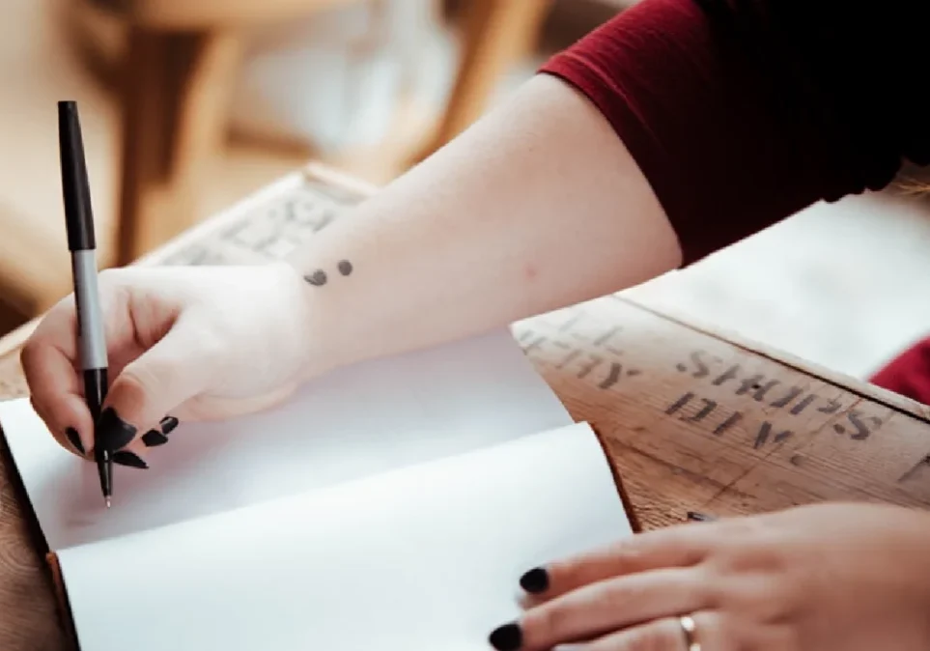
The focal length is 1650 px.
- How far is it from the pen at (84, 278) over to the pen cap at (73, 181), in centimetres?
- 3.4 cm
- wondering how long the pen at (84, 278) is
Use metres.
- Somewhere around 0.141 m.
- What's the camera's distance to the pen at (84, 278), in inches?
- About 22.8 in from the camera.
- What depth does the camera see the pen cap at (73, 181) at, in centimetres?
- The depth is 57.1 cm.
